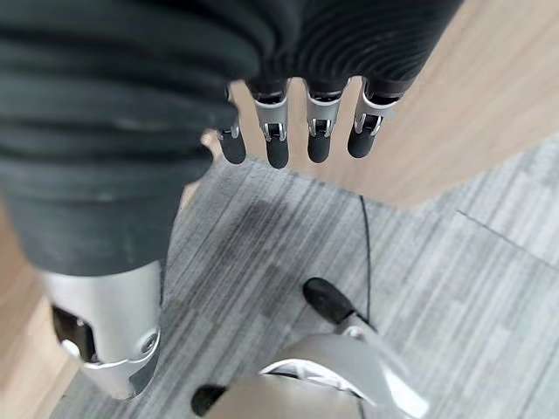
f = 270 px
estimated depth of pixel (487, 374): 58 cm
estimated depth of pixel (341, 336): 25 cm
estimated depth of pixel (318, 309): 58 cm
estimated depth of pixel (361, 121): 14 cm
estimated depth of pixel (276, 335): 60 cm
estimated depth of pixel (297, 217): 63 cm
